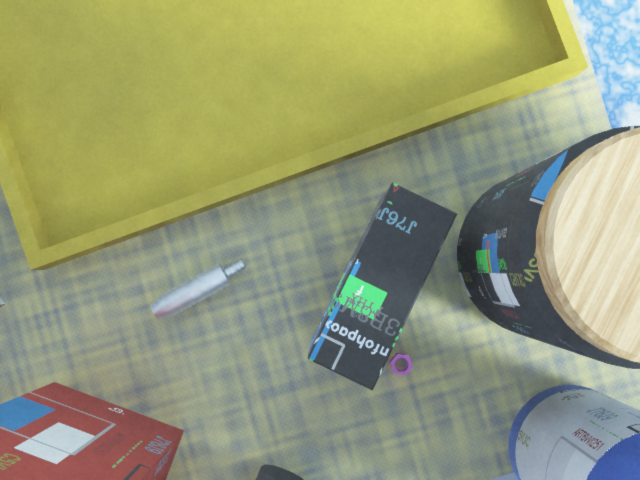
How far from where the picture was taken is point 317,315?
393 millimetres

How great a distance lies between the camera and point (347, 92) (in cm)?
39.4

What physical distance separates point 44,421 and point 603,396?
0.793ft

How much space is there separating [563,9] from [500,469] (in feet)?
0.73

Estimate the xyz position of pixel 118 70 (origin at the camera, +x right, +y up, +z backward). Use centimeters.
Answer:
(-10.0, 8.4, -39.5)

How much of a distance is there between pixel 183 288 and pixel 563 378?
191 mm

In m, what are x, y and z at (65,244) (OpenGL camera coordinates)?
(-0.120, -0.002, -0.376)

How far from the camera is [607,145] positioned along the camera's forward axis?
241mm

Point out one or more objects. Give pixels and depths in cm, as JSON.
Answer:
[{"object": "nut", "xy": [401, 371], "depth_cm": 38.7}]

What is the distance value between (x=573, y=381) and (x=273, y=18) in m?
0.23

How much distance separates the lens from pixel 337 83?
0.39m

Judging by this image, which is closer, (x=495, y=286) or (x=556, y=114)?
(x=495, y=286)

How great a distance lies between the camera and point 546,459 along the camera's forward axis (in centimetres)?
32.6

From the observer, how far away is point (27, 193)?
388 mm

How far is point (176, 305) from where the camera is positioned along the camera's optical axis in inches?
15.04

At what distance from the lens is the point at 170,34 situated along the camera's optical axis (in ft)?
1.30
